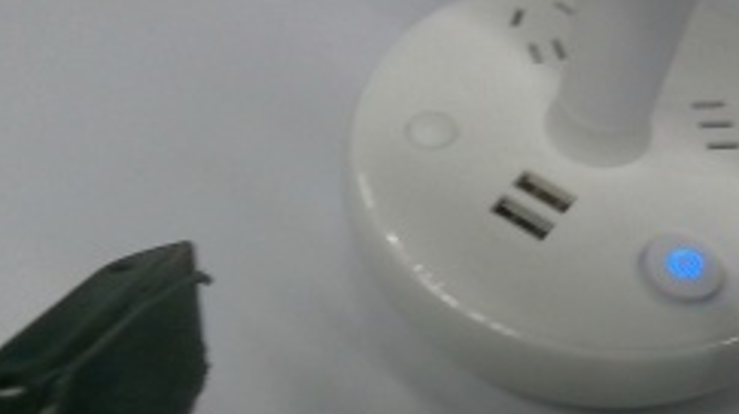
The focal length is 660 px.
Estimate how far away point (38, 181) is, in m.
0.186
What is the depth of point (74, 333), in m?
0.065
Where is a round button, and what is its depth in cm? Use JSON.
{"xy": [685, 272], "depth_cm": 13.2}
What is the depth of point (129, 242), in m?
0.174
